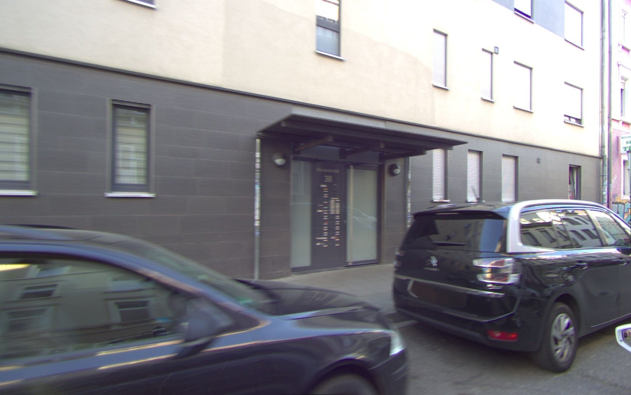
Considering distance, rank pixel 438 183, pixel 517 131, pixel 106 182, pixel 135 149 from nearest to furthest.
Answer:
pixel 106 182
pixel 135 149
pixel 438 183
pixel 517 131

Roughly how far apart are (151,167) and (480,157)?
850cm

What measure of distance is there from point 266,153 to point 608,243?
519 centimetres

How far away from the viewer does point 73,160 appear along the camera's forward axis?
14.8ft

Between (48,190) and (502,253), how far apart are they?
5.63m

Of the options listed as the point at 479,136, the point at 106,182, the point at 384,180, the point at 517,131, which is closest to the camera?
the point at 106,182

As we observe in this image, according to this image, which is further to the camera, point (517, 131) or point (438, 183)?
point (517, 131)

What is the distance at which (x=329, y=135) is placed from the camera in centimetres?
617

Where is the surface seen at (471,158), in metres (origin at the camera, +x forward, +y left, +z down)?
(9.24, -4.38, -1.13)

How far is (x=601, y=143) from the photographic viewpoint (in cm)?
1331

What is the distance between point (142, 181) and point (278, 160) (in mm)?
2278

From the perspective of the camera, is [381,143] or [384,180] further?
[384,180]

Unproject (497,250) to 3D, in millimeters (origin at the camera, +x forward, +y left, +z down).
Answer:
(3024, -1676, 452)

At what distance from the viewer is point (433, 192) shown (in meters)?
8.44

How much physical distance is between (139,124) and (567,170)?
14656 millimetres

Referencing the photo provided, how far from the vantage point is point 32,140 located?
4301mm

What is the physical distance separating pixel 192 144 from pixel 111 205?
1478 millimetres

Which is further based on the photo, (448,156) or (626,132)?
(626,132)

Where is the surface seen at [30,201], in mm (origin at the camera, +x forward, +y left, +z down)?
(4328, 3852, 20)

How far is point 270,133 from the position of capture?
5845 millimetres

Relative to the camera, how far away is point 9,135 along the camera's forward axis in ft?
14.7

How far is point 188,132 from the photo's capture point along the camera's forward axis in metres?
5.28

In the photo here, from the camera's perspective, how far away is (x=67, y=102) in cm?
455
